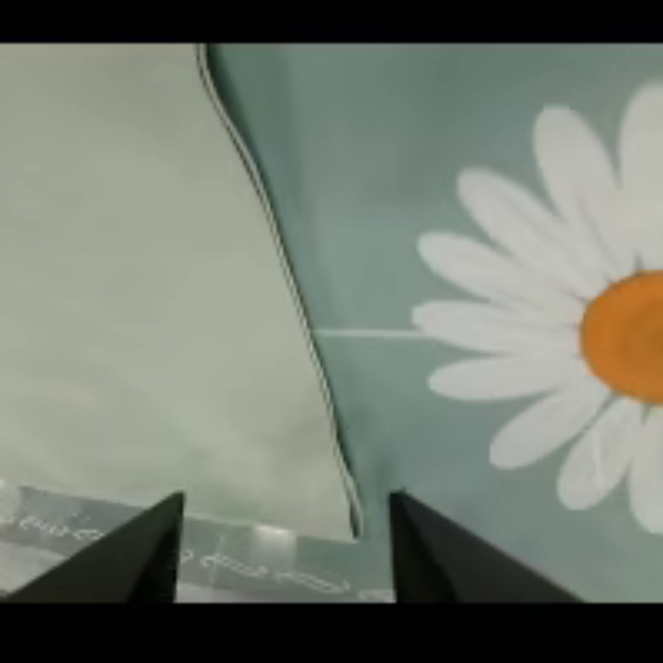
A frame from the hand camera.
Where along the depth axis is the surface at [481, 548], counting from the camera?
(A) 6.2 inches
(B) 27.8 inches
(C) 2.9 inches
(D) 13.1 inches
A
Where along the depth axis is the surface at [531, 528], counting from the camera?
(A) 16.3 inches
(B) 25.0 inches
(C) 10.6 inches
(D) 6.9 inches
C
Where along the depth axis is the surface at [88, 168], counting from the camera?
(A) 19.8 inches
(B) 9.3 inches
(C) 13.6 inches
B
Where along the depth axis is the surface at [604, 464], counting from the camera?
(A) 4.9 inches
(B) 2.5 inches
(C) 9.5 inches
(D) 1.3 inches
C
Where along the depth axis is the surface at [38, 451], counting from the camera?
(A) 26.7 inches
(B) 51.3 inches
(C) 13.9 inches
C
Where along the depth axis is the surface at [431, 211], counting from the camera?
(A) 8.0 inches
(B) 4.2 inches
A
